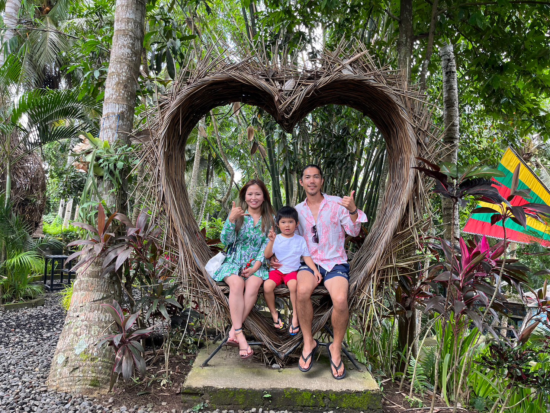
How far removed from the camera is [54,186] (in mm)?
11820

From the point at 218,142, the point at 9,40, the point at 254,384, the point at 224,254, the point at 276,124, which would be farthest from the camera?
the point at 9,40

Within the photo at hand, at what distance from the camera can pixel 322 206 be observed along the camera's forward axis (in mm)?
2543

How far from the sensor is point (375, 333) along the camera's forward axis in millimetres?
2480

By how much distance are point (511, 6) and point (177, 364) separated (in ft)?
11.4

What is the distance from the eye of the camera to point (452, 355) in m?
2.25

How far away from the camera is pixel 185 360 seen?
264 centimetres

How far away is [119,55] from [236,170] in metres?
11.1

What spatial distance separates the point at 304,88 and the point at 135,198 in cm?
124

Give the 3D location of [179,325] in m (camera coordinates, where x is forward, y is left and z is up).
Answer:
(2.54, 0.65, -0.81)

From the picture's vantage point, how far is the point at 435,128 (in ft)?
7.46

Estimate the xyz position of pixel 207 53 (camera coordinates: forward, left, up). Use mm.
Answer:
(2168, 393, 894)

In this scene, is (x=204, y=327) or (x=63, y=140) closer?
(x=204, y=327)

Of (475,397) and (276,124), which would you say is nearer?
(475,397)

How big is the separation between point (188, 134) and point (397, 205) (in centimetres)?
149

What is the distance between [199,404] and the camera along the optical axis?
2.01 m

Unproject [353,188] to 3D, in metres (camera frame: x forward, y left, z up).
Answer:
(3.56, -0.75, 0.17)

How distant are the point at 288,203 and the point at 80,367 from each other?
2.16m

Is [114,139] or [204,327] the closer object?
[204,327]

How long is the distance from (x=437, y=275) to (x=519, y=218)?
0.58 m

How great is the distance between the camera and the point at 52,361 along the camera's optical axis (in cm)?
222

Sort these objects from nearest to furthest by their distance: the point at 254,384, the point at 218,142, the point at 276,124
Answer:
the point at 254,384
the point at 276,124
the point at 218,142

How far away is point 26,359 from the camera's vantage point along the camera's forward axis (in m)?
2.76
